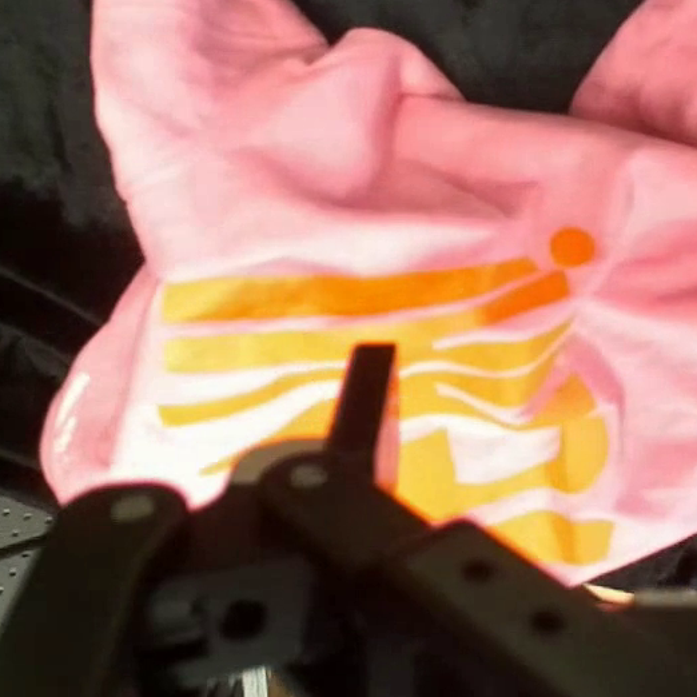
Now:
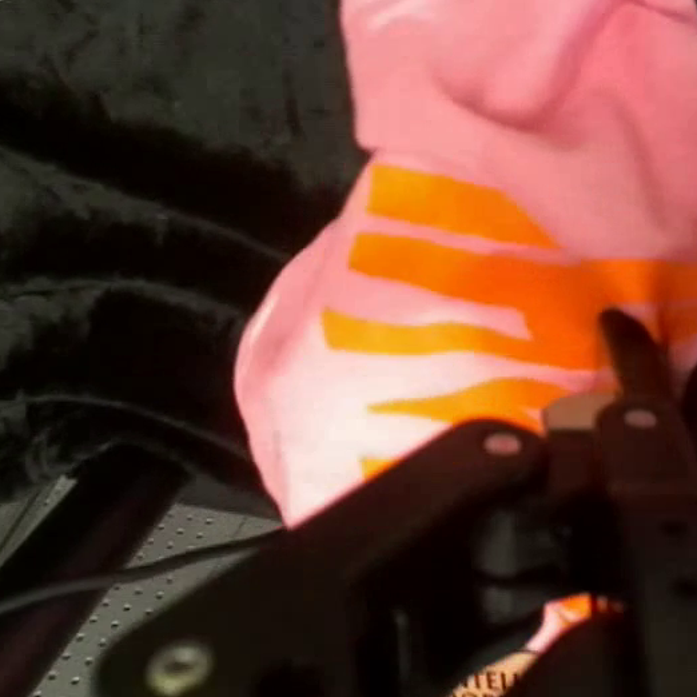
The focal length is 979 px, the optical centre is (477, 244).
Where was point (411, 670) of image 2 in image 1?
on the gripper
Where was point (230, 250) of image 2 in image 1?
[5, 282]
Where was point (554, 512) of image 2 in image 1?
on the gripper
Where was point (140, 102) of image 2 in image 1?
out of view
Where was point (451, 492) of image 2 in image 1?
on the gripper
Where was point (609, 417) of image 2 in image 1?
on the gripper
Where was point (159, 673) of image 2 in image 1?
on the gripper
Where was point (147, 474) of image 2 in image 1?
out of view
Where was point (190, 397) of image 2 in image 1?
out of view
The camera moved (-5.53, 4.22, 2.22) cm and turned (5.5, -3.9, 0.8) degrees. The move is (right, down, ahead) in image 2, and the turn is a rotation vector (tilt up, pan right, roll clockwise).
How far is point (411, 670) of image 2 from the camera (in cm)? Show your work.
In image 1: it moves with the camera, so can't triangulate
Depth ≈ 11.2 cm
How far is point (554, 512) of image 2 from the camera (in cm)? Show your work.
In image 1: it moves with the camera, so can't triangulate
Depth ≈ 11.9 cm
